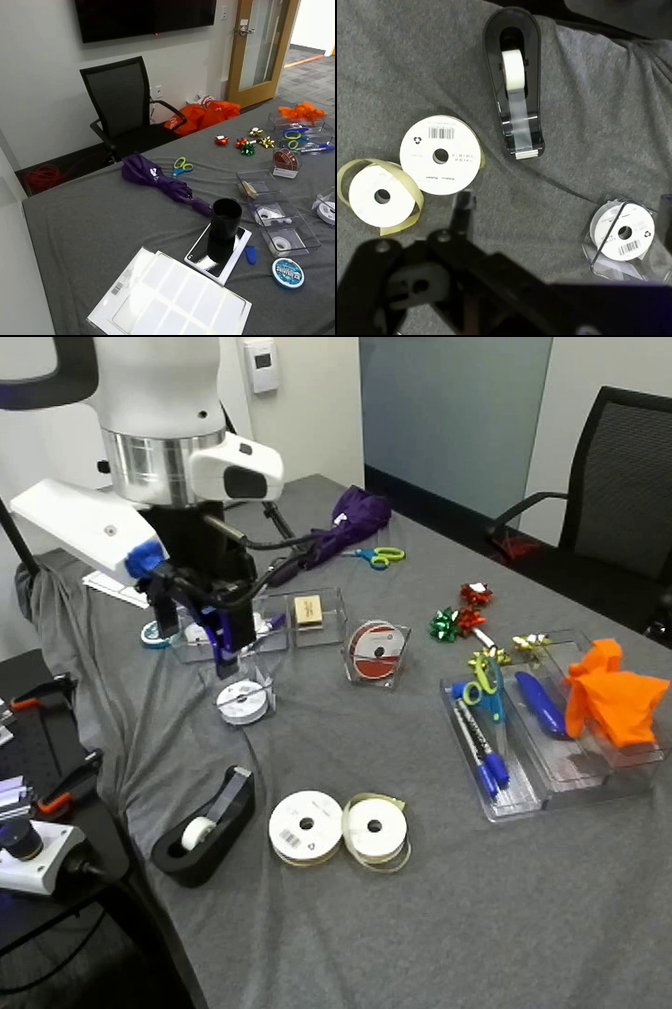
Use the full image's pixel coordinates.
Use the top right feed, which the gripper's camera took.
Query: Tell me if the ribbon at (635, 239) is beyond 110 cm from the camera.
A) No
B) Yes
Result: A
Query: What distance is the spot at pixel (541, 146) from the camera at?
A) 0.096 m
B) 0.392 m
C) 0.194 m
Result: B
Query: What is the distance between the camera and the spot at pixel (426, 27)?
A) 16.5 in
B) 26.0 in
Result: A
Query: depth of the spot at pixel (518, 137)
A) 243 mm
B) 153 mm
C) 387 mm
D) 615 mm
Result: C
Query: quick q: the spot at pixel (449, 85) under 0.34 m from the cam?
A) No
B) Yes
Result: A
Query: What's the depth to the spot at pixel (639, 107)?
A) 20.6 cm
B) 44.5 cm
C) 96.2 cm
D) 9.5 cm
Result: B
